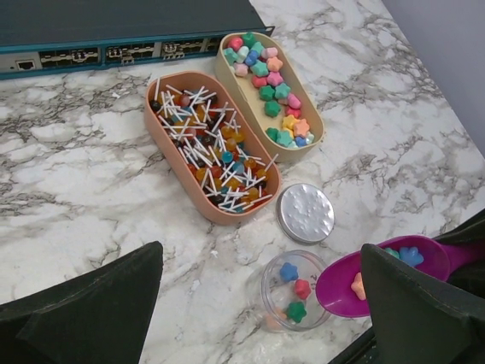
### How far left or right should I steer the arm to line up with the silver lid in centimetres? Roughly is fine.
Right: 4 cm.

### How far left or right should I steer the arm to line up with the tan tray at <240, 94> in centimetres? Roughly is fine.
Left: 4 cm.

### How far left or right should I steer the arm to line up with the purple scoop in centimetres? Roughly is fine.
Right: 6 cm.

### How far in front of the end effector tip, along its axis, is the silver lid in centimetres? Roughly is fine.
~20 cm.

